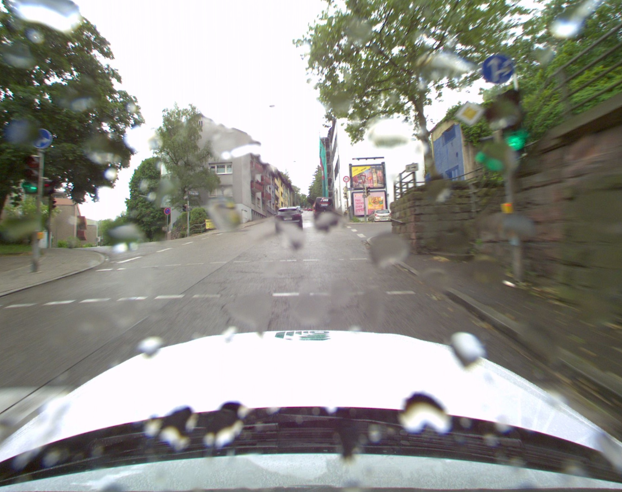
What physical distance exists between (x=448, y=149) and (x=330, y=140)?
2041 centimetres

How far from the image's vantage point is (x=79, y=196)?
17253mm

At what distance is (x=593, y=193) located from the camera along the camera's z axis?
4465mm

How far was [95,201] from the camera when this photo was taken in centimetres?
1938

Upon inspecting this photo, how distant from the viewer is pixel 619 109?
407 centimetres

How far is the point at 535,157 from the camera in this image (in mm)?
5673

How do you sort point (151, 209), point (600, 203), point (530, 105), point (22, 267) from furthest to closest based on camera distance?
point (151, 209) > point (22, 267) > point (530, 105) > point (600, 203)

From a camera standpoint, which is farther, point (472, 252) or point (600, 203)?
point (472, 252)

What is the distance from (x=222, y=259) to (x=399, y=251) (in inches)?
220

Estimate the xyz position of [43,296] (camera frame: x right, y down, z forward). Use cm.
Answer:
(-554, 100, 679)

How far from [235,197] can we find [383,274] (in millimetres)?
34216

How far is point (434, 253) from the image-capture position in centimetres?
989

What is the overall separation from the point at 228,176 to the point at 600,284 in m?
38.7

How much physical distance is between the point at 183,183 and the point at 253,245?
25684 millimetres

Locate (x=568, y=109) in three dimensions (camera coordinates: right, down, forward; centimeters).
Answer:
(392, -208, 503)

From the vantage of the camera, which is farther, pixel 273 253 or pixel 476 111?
pixel 273 253

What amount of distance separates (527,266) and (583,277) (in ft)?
6.17

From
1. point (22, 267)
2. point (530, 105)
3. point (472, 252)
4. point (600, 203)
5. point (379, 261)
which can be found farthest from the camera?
point (22, 267)

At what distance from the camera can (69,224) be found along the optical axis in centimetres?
5737

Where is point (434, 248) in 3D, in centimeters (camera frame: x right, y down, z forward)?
(351, 4, 973)

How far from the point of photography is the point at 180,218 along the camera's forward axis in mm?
36113

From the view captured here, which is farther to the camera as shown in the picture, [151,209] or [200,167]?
[151,209]

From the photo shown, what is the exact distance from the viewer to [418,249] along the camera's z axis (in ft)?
33.6
